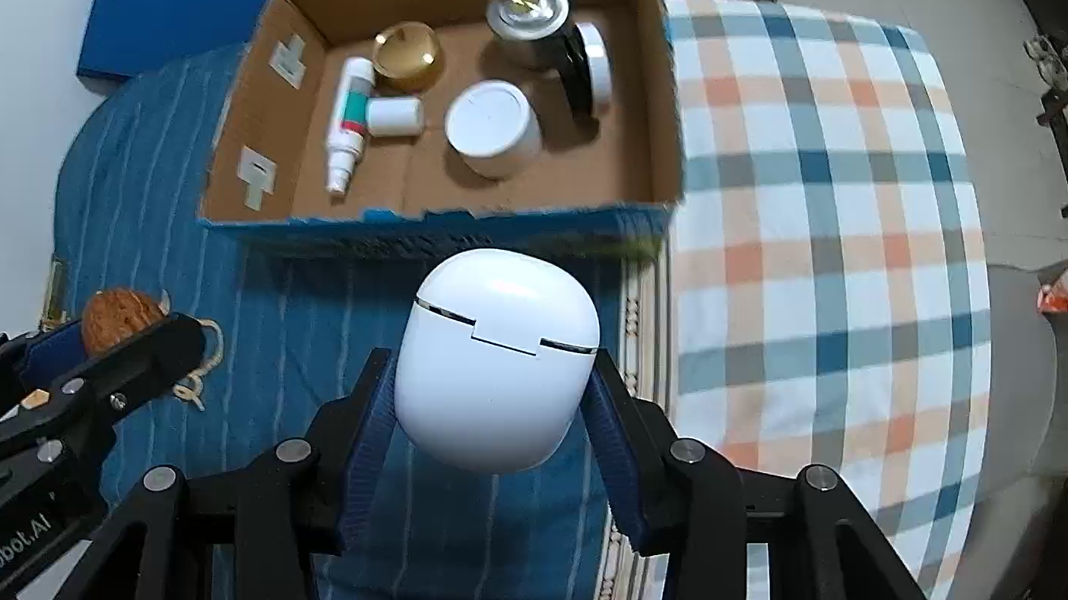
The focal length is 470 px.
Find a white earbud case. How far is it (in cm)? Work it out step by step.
Location: (496, 359)
Edge pixels: (403, 334), (585, 388)
Size in pixels = √((585 - 403)² + (388 - 334)²) = 190 px
Actual size ≈ 4.4 cm
Distance from the camera = focal length × actual size / size in pixels = 470 × 4.4 / 190 = 10.9 cm
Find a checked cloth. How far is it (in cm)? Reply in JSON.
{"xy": [835, 219], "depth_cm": 28.4}
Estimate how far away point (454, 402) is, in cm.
10.1
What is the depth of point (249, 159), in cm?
35.4
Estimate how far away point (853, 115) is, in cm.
29.7
